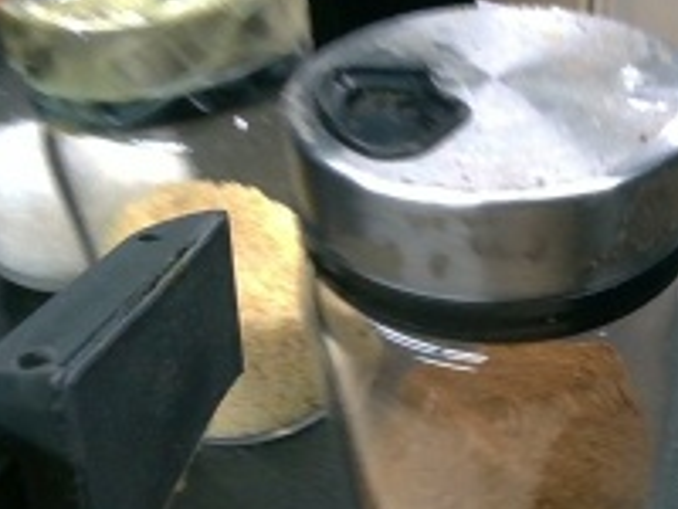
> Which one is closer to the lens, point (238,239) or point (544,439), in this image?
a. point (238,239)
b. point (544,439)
b
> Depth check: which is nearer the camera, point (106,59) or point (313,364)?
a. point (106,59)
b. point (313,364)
a
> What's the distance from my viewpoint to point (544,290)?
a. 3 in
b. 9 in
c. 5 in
a
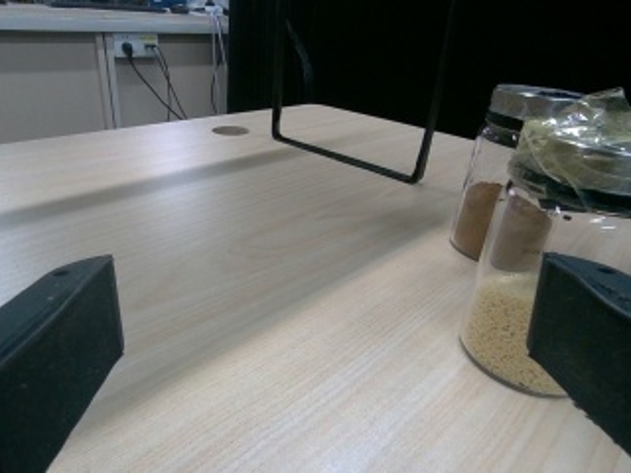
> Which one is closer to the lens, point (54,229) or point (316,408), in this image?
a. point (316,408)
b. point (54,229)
a
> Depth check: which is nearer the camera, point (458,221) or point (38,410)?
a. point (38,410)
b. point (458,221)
a
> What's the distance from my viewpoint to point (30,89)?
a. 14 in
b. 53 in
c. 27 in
b
